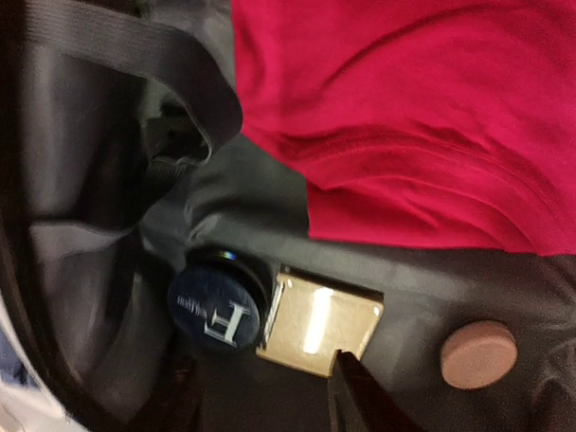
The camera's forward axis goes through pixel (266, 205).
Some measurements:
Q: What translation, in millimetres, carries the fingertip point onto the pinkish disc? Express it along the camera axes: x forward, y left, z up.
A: (69, -136, -44)
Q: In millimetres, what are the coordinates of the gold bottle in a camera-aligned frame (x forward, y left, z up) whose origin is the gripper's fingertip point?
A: (97, -33, -22)
